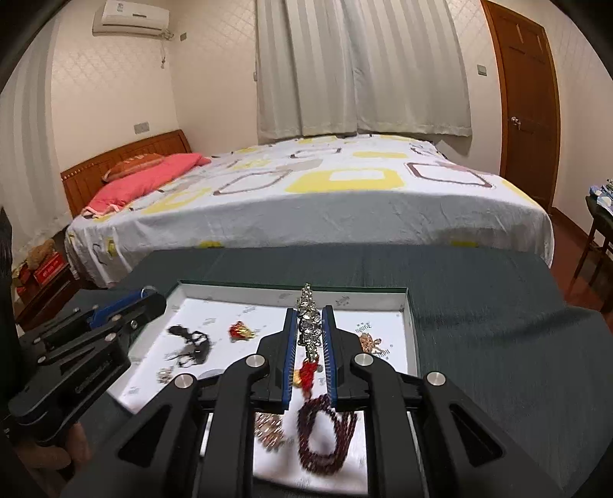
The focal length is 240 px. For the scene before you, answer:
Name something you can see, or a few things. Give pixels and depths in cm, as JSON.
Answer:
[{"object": "glittering rhinestone strip", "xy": [309, 321], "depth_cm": 12.4}]

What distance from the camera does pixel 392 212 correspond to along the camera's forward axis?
0.420m

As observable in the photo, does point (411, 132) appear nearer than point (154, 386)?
No

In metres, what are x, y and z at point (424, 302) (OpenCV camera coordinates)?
(0.153, 0.059, 0.284)

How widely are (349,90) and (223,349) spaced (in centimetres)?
176.9

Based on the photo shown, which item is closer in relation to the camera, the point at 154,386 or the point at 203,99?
the point at 154,386

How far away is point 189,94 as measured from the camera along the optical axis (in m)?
1.617

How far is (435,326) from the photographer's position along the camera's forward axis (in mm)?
239

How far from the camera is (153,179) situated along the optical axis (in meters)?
1.086

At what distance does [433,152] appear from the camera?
3.478 feet

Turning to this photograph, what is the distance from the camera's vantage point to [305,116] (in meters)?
1.537

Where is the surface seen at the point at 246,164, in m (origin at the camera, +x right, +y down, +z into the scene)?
(-0.291, -0.432, 1.007)

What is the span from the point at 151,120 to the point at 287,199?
6.660 feet

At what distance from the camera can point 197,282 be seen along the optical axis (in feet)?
1.060

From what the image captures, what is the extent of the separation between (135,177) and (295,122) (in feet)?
4.036

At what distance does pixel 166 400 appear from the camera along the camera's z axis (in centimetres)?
5.0

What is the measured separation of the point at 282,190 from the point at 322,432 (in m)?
0.470
